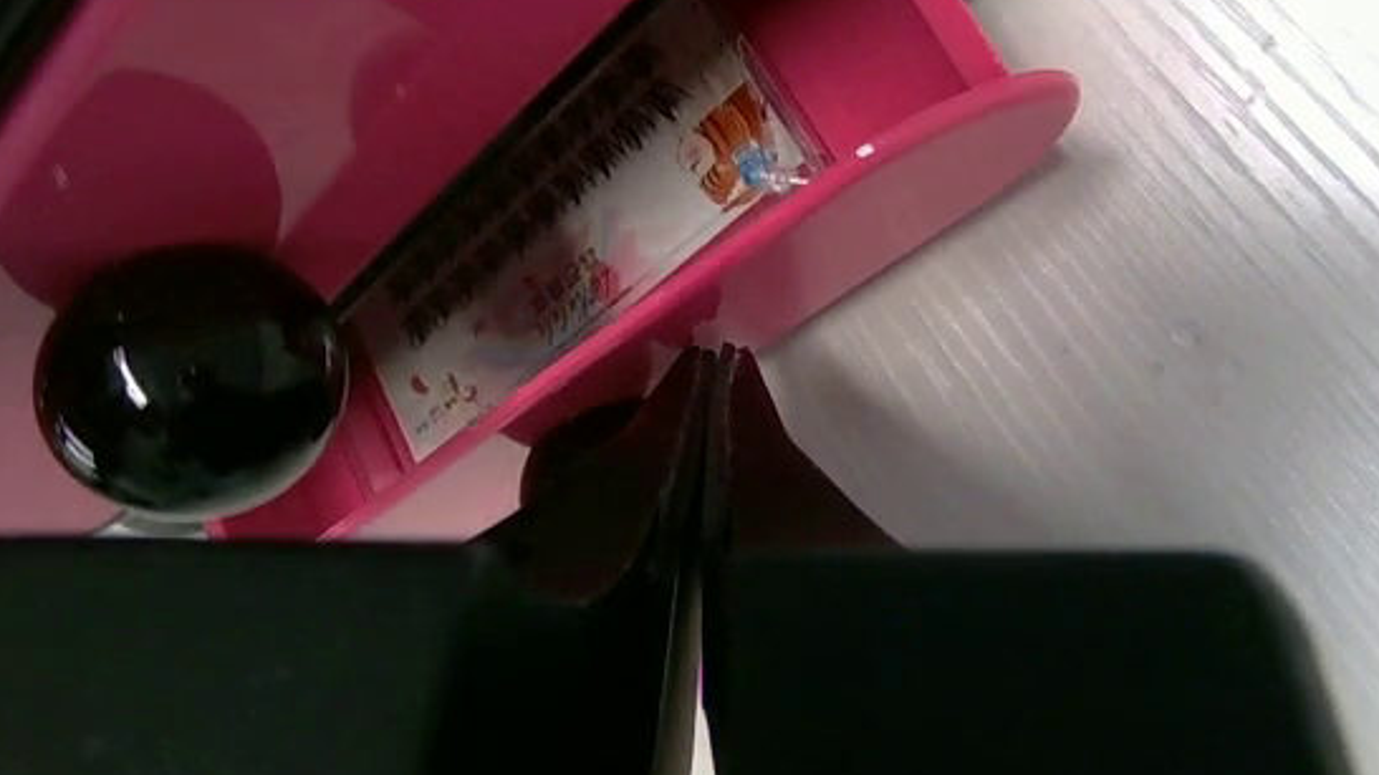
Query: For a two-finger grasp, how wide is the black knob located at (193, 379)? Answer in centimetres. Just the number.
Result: 3.0
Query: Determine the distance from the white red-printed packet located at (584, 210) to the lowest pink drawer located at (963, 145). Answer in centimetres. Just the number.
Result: 7.4
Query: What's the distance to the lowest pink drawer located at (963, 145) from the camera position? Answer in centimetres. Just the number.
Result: 12.1
